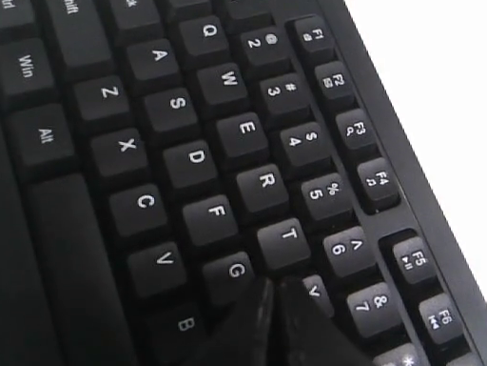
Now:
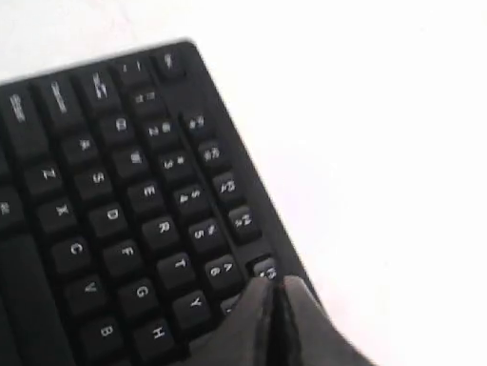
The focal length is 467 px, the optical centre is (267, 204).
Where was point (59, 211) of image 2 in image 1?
[122, 145]
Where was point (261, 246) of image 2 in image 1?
[401, 218]
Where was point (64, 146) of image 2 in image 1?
[131, 54]
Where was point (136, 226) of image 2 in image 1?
[229, 176]
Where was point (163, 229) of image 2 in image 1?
[265, 183]
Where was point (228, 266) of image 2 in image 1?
[357, 244]
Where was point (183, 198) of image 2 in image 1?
[293, 142]
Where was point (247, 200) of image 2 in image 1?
[383, 152]
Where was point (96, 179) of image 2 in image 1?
[175, 105]
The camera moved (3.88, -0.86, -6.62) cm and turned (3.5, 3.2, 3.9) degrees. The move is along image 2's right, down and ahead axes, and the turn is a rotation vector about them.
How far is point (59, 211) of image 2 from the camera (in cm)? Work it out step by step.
In image 1: (122, 145)
Lens distortion: small
Without the rotation = (122, 145) rotated by (-3.5, -3.2, -3.9) degrees = (91, 184)
Shift in x = 91 - 59 = 32 px
Pixels from centre = 91 - 267 = -176 px
Depth = (focal length * move right - pixels from centre * move ahead) / shift = (467 * 3.88 - (-176) * (-6.62)) / 32 = (1811.96 - 1165.12) / 32 = 646.84 / 32 = 20.2 cm
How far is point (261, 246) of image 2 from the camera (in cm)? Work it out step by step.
In image 1: (401, 218)
Lens distortion: small
Without the rotation = (401, 218) rotated by (-3.5, -3.2, -3.9) degrees = (375, 238)
Shift in x = 375 - 261 = 114 px
Pixels from centre = 375 - 267 = 108 px
Depth = (focal length * move right - pixels from centre * move ahead) / shift = (467 * 3.88 - 108 * (-6.62)) / 114 = (1811.96 - (-714.96)) / 114 = 2526.92 / 114 = 22.2 cm
